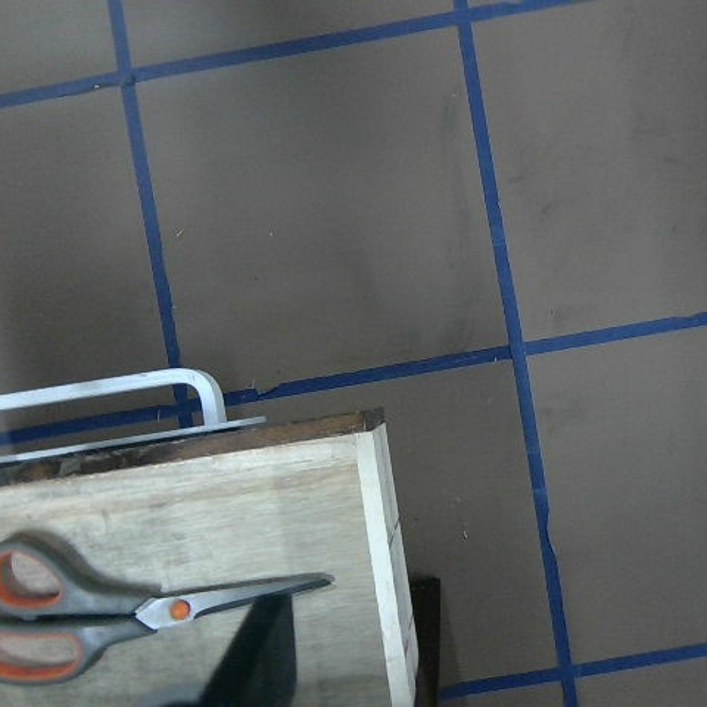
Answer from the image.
Input: To center the gripper on the blade @ (159,611), go left or right?
Output: left
Input: How much approach distance remains between the fingertips and the blade @ (159,611), in centimeters? Leave out the unit.
Output: 19.7
